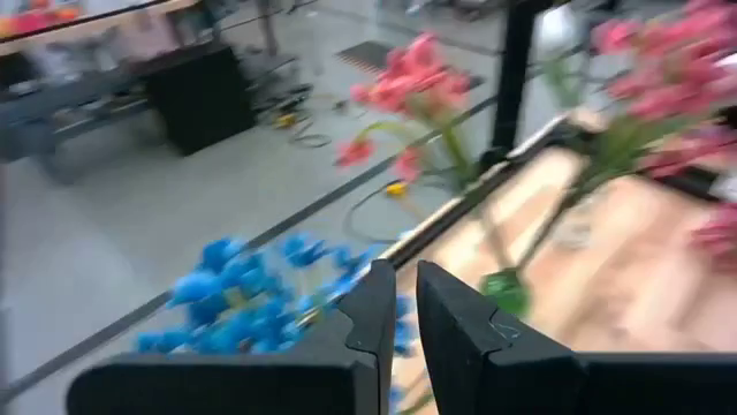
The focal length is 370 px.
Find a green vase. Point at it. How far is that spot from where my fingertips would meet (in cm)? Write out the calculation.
Where the fingertips would meet: at (406, 276), depth: about 11.0 cm
Green vase: at (502, 286), depth: about 46.9 cm
Forward = object depth - fingertip depth = 46.9 - 11.0 = 35.9 cm
Right of the fingertips: about 15.5 cm
Down from the fingertips: about 7.6 cm
Total distance = sqrt(forward^2 + right^2 + down^2) = sqrt(35.9^2 + 15.5^2 + 7.6^2) = 39.8 cm
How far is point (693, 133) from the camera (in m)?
0.279
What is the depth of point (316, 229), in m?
1.903
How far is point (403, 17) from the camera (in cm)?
416.6
